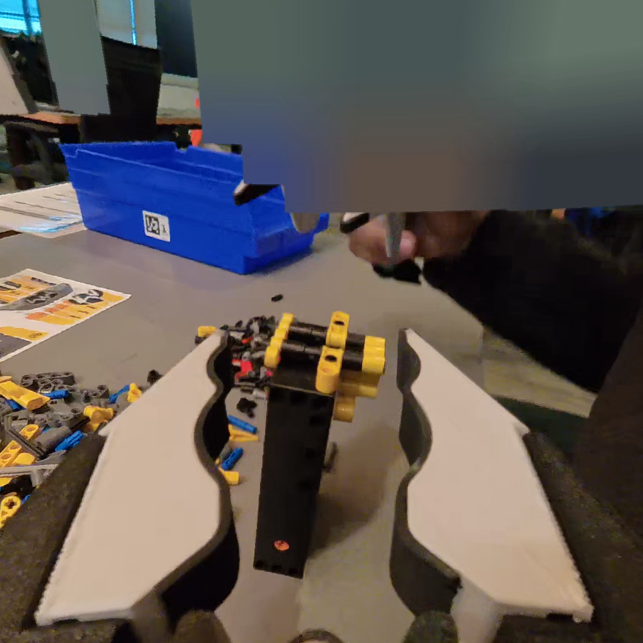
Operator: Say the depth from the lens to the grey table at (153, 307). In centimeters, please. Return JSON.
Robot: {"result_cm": 44.7}
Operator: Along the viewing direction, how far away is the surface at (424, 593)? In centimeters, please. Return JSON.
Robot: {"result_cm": 6.7}
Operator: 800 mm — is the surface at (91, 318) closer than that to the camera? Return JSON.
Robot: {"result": true}
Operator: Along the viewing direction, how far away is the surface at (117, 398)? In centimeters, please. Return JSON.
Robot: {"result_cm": 29.7}
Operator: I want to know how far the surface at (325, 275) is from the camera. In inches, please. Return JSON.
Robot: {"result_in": 23.6}
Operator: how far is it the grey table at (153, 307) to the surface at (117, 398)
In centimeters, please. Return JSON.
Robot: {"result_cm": 16.6}
